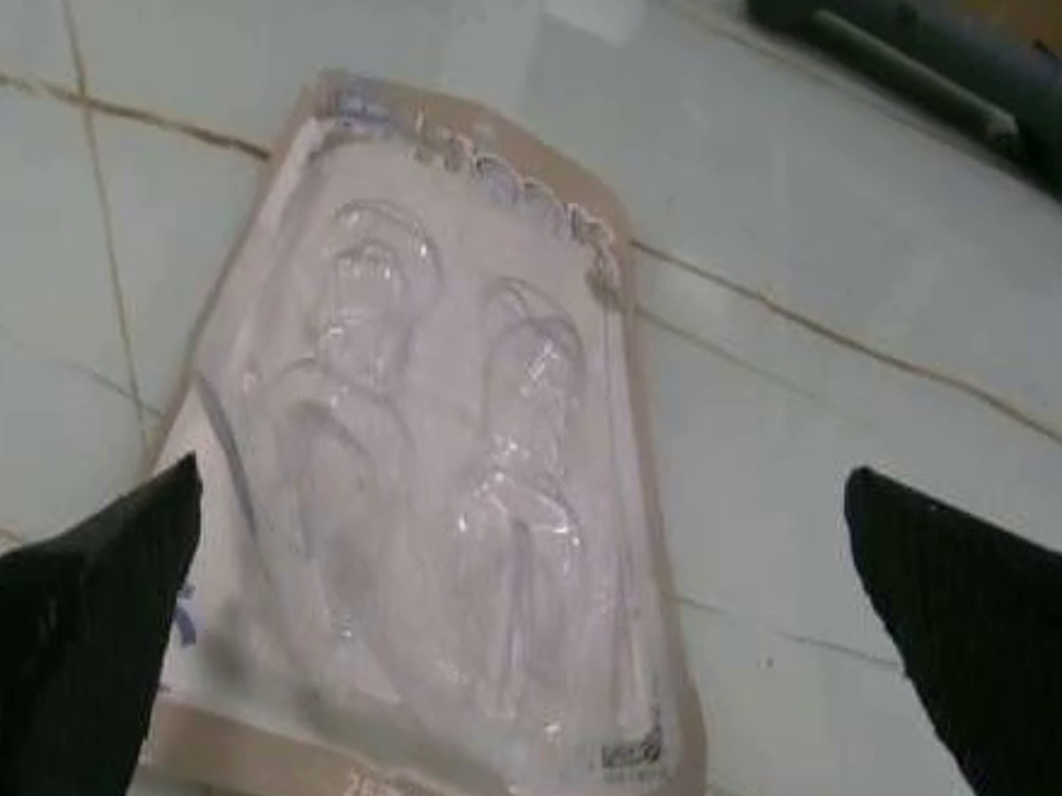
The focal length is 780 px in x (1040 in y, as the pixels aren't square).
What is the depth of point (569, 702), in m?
0.149
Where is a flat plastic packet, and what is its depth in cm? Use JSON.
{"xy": [436, 497], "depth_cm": 16.8}
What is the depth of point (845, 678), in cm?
17.3
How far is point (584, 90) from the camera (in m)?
0.308
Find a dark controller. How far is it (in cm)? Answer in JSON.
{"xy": [944, 39], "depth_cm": 40.1}
